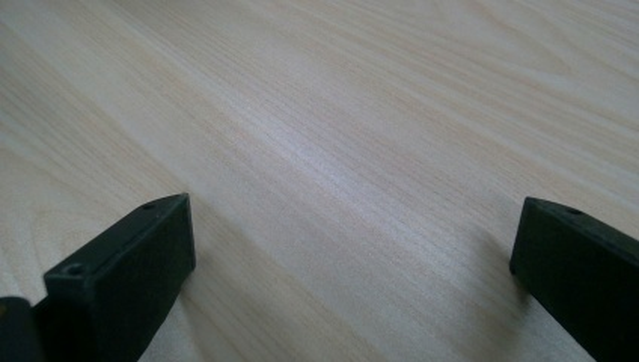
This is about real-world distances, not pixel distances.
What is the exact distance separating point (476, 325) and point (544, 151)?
6.8 centimetres

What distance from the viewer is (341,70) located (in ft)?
0.439

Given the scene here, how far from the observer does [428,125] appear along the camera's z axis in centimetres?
12.2

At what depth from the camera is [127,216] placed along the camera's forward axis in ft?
0.232

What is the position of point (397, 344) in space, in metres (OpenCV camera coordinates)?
(0.022, 0.045, 0.090)

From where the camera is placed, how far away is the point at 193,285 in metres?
0.097

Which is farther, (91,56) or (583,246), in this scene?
(91,56)

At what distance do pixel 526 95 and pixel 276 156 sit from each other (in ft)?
0.330

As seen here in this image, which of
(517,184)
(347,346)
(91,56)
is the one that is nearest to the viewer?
(347,346)

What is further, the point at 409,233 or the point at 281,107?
the point at 281,107

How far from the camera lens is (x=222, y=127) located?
0.121 m

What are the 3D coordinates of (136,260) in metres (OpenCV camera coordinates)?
(-0.034, 0.015, 0.061)

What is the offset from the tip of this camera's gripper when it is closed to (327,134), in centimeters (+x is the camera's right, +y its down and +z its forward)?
(-0.6, -2.3, 0.7)

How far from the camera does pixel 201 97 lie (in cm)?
12.7

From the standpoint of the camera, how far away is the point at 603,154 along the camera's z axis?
0.116m

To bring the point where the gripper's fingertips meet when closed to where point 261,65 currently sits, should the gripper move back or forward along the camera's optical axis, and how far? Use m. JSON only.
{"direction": "forward", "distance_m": 0.022}

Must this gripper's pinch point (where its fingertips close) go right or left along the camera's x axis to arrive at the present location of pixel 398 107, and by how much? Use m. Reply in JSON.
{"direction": "right", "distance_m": 0.022}

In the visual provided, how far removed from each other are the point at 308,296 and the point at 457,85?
3.90 inches

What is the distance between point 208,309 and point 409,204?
0.070 m

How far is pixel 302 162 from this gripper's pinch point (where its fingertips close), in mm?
20

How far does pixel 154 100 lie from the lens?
126 millimetres

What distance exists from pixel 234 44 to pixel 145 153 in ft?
0.196

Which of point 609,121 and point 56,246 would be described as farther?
point 609,121

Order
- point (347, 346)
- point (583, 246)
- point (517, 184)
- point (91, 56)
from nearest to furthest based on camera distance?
point (583, 246)
point (347, 346)
point (517, 184)
point (91, 56)

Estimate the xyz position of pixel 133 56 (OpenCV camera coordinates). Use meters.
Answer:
(-0.078, -0.052, 0.136)

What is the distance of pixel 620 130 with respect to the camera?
0.397ft
